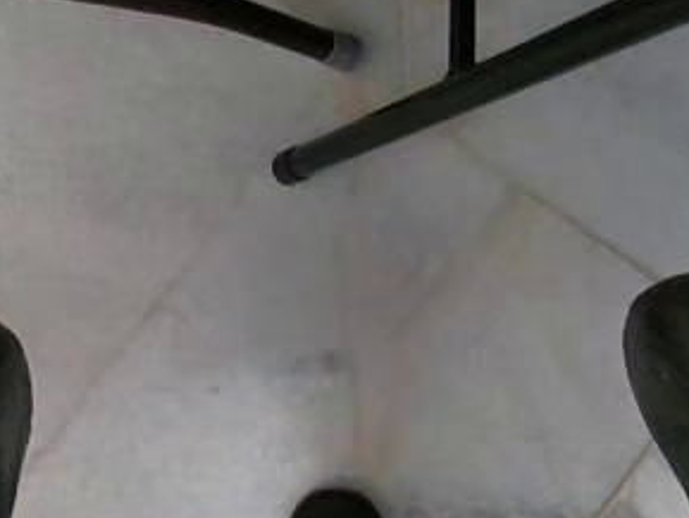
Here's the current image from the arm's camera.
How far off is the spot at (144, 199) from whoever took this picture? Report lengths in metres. 0.662 metres
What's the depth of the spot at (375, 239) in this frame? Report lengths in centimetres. 66.2 centimetres
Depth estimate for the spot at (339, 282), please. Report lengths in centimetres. 65.7 centimetres
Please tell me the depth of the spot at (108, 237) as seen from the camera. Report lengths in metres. 0.658 metres
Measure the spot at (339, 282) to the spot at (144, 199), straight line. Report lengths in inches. 5.8 inches
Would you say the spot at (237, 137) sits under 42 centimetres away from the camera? no
